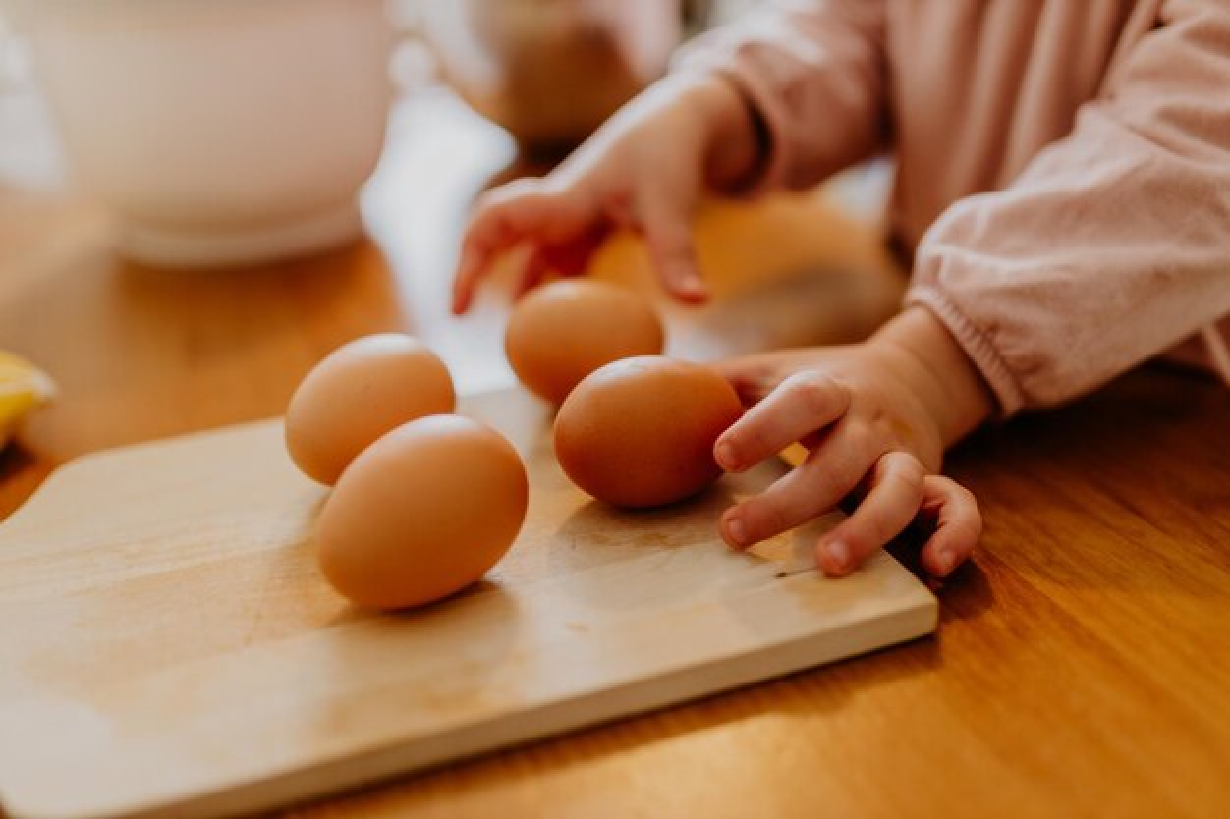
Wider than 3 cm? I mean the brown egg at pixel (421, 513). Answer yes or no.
Yes
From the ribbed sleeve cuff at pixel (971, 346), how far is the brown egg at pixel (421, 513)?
17.1 cm
